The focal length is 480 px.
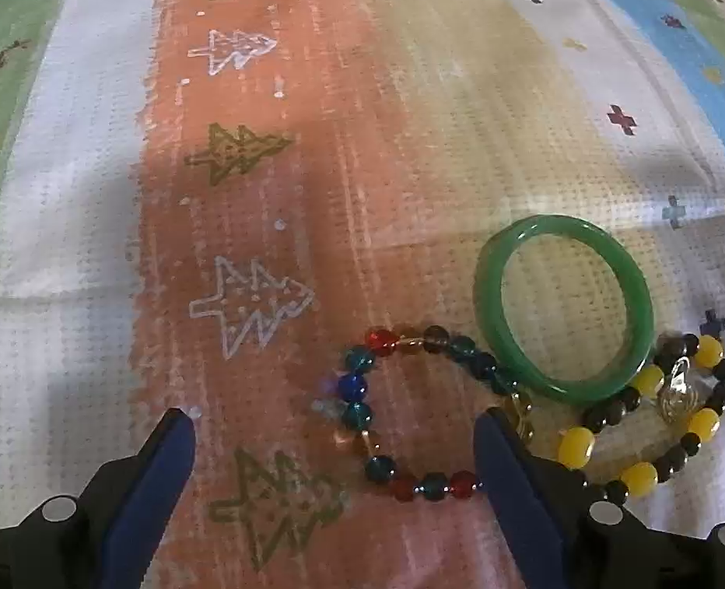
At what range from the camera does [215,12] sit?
0.710ft

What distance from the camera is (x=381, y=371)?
0.505ft

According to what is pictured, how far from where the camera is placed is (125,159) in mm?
173

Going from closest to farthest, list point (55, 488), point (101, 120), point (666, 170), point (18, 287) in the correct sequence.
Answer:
point (55, 488), point (18, 287), point (101, 120), point (666, 170)

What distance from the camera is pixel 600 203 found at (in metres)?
0.187

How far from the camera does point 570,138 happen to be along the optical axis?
7.92 inches

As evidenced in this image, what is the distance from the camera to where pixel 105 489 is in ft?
0.245

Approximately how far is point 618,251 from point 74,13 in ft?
1.036

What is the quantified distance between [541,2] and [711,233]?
18.0 cm

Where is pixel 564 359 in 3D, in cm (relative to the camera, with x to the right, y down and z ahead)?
(7.3, 2.3, 16.1)

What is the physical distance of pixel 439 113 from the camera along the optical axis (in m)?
0.199

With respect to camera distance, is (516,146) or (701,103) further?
(701,103)

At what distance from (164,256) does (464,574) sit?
148mm

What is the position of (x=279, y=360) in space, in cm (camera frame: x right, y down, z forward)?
(-2.6, 2.1, 15.1)

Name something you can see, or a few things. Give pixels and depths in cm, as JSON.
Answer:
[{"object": "striped woven blanket", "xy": [31, 219], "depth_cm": 15.7}]

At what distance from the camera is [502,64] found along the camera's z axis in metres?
0.218

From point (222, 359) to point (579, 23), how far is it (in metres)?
0.288

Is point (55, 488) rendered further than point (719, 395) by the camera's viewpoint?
No
